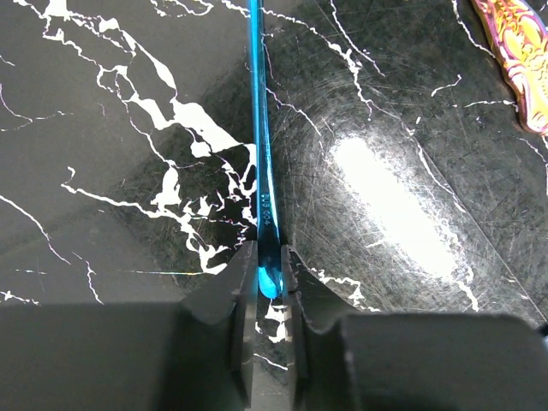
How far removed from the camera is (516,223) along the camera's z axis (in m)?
0.149

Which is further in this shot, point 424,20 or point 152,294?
point 152,294

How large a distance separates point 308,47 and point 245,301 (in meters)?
0.102

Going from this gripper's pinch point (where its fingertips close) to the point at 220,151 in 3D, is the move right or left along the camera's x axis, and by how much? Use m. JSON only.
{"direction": "left", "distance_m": 0.021}

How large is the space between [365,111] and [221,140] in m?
0.061

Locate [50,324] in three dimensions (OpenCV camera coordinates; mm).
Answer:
(-23, 12, 33)

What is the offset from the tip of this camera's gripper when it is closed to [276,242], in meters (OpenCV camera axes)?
(0.002, -0.004, 0.003)

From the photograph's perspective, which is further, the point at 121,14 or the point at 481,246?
the point at 481,246

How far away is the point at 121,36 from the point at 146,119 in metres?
0.033

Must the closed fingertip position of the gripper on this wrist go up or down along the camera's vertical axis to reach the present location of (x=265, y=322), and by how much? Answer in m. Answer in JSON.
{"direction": "down", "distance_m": 0.036}

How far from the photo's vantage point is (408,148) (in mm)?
141

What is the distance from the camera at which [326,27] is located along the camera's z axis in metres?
0.130

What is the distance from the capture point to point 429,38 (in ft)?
0.427

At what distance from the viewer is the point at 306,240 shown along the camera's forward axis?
15.2 centimetres

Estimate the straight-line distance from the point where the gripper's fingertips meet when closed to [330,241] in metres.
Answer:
0.028

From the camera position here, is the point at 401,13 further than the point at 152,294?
No

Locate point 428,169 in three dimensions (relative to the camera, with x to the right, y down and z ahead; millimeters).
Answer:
(66, -17, 143)

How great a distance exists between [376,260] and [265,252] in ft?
0.168

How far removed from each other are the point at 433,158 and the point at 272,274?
8.7 cm

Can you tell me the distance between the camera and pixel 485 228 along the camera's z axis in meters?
0.149

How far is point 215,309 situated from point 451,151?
12.0 centimetres

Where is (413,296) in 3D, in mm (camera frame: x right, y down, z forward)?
(66, 42, 158)

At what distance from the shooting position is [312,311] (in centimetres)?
7.5

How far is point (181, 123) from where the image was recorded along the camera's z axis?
14.0 centimetres

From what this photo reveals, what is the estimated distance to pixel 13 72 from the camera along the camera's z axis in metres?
0.135
